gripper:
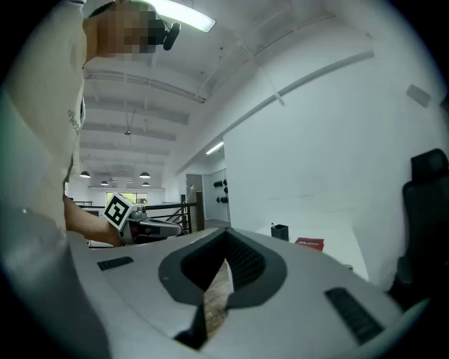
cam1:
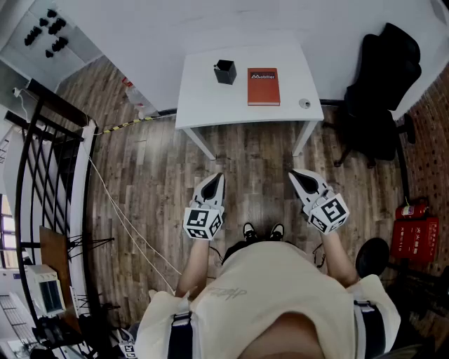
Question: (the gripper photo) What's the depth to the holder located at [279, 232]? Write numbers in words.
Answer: Fifty-nine centimetres

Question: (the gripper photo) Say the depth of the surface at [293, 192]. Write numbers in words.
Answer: Eighty-three centimetres

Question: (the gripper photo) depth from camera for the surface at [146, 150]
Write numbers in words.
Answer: Four hundred eight centimetres

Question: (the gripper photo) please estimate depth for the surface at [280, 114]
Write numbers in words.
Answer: Ninety-one centimetres

